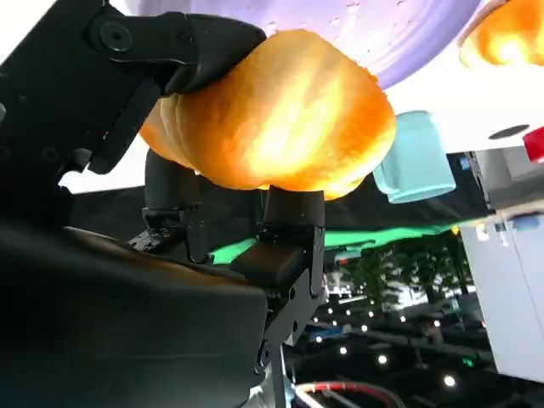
Prompt: How far apart are pixel (351, 31) and the plate at (374, 33) in real space, point to point? Report lengths in centimeters. (Use 'NOT_FOUND' if it's out of view.)
Response: 1.8

Prompt: Locate a mug and estimate the distance from the camera (centimeters). (Use 'NOT_FOUND' if it's out of view.)
Response: (413, 165), 38.7 cm

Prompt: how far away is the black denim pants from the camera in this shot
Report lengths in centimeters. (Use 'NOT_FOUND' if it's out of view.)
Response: NOT_FOUND

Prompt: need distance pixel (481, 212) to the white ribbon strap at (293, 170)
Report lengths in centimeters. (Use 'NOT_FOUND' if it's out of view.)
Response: NOT_FOUND

